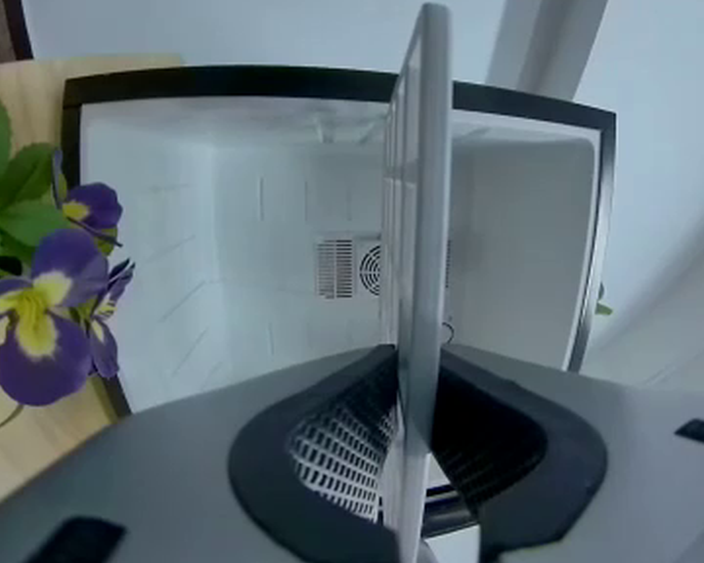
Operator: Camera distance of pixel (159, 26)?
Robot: Around 17.0 inches.
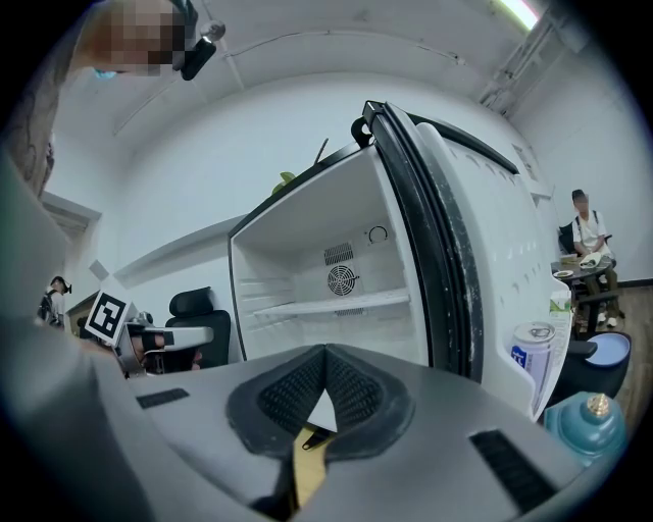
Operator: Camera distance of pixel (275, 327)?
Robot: Around 16.1 inches.
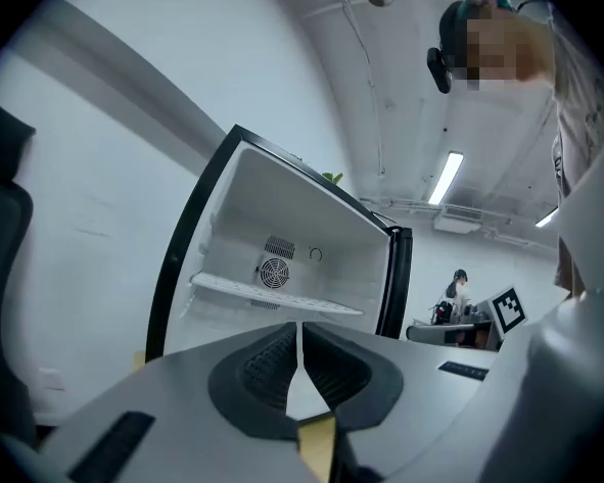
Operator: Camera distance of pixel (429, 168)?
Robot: Around 78.0 inches.
